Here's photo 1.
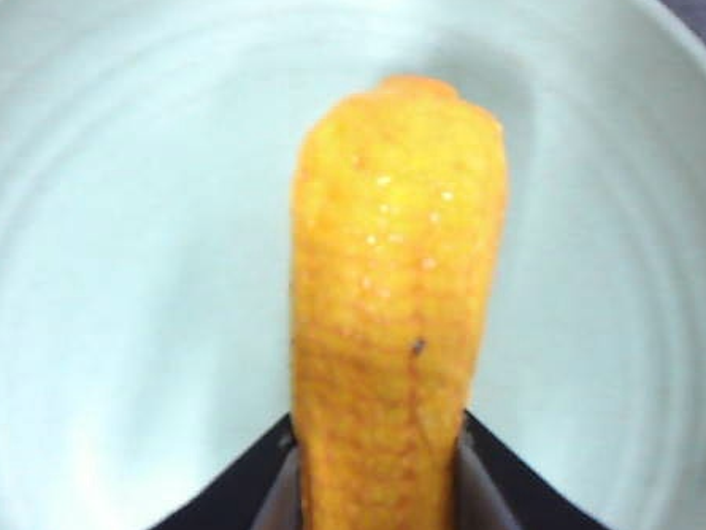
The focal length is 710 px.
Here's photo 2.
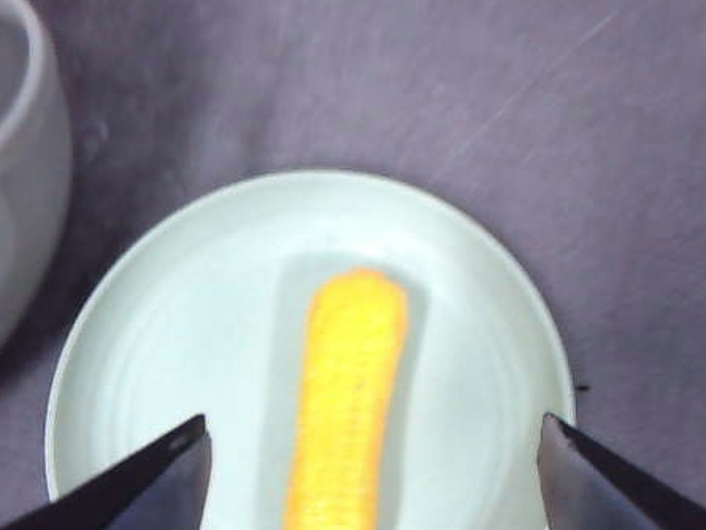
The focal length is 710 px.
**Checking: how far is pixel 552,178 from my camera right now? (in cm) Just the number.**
33.2

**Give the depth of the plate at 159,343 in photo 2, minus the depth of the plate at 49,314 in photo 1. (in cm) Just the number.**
14.4

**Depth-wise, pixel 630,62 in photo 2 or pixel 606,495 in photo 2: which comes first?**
pixel 606,495 in photo 2

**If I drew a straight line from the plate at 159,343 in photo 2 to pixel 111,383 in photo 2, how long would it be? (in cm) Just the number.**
2.4

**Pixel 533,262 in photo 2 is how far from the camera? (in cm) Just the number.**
31.8

